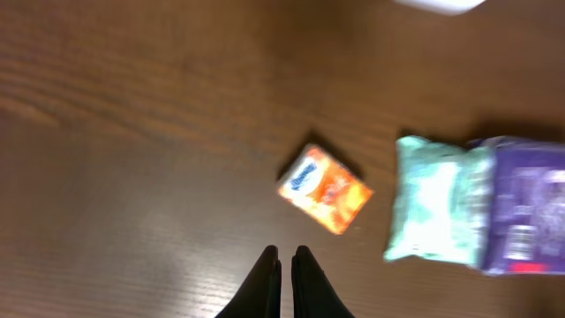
**Find the true width of the packet at [320, 186]. Report lengths in m.**
0.073 m

**What depth does the camera see the purple pack at? Report lengths in m.**
0.259 m

